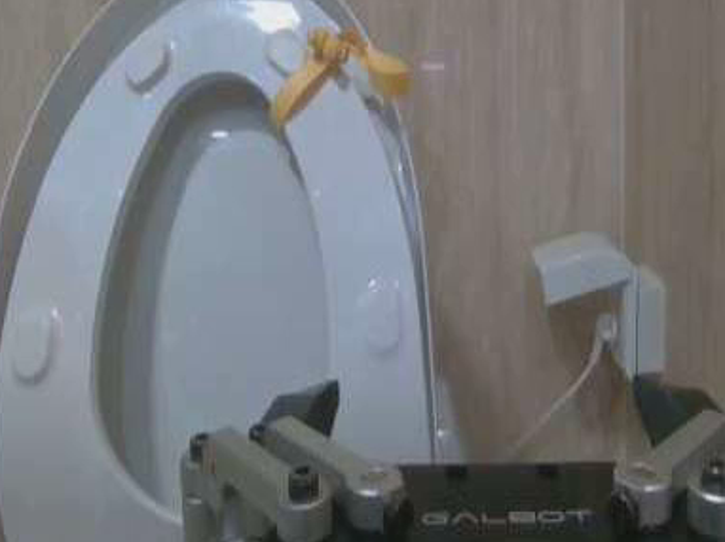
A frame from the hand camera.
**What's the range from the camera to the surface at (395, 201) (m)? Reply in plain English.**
0.558 m from the camera.

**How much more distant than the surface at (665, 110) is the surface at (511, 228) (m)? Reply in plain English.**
The surface at (511, 228) sits 0.200 m further back.

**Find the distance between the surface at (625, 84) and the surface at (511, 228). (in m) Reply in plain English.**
Best guess: 0.233 m.

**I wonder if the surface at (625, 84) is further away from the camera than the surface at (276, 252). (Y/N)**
Y.

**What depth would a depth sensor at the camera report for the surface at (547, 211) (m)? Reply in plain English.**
Roughly 0.893 m from the viewpoint.

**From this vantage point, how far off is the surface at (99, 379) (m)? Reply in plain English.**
Looks like 0.623 m.

